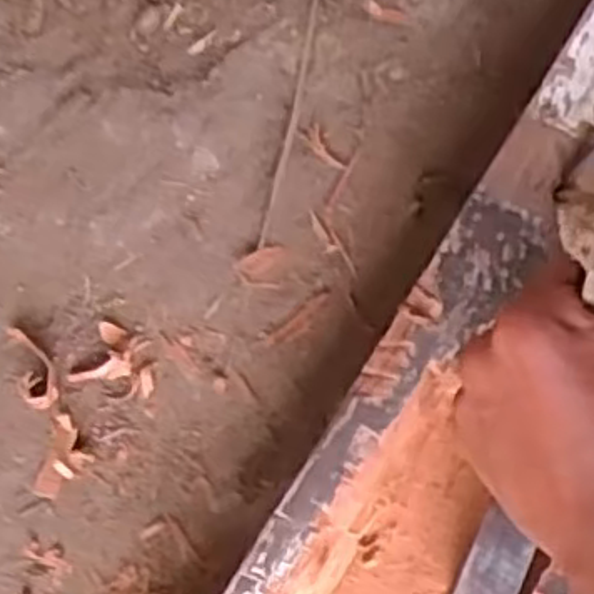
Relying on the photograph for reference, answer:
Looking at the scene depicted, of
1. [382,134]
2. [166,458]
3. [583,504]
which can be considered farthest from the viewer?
[382,134]

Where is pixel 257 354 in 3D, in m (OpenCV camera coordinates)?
(-0.020, 0.030, 0.520)

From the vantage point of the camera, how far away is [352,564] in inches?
17.93

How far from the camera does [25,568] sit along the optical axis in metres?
0.49

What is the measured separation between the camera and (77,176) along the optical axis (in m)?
0.56

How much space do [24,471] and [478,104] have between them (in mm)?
311

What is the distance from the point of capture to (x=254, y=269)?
0.53 metres

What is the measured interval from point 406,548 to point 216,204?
0.21 meters

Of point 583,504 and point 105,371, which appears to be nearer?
point 583,504

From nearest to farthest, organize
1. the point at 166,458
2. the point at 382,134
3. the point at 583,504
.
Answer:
the point at 583,504 → the point at 166,458 → the point at 382,134

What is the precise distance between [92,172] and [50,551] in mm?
202

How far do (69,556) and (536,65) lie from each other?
36.4cm

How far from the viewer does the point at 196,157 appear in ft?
1.82

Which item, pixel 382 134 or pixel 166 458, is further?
pixel 382 134

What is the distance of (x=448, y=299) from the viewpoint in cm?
46.9

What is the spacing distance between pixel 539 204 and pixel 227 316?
0.17m

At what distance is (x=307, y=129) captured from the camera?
55.8 centimetres

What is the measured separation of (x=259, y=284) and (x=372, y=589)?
0.17 meters

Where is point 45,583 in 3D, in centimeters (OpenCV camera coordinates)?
(-12.3, 14.0, 49.0)

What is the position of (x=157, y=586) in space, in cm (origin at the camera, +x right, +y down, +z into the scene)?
(-6.8, 14.2, 49.0)

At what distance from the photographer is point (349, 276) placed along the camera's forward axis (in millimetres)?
533

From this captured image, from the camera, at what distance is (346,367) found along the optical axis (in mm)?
527

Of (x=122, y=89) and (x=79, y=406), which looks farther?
(x=122, y=89)
